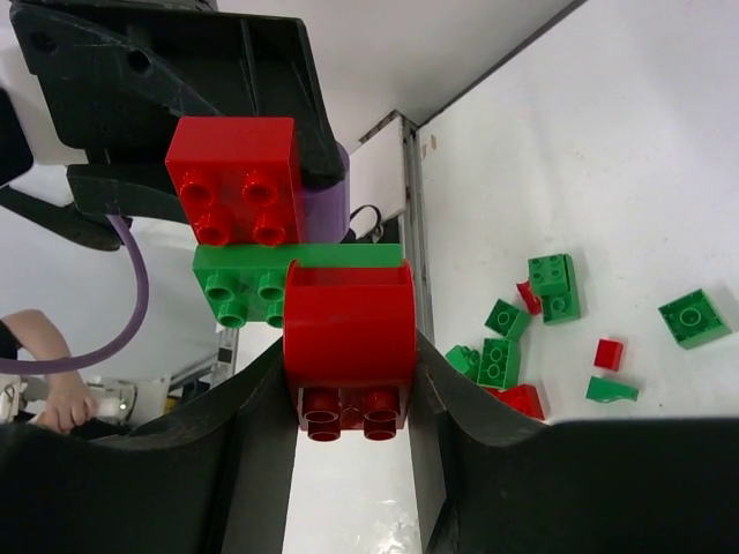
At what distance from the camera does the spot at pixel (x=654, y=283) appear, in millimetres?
I'd estimate 372 millimetres.

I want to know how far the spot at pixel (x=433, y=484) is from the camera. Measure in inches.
Depth: 3.1 inches.

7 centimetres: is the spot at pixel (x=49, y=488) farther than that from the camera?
nope

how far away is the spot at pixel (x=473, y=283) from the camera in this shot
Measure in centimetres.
Close to 51.8 centimetres.

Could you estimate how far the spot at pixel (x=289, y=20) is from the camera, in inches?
About 7.3 inches.

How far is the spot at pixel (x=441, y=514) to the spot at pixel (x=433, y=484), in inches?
approx 0.4 inches

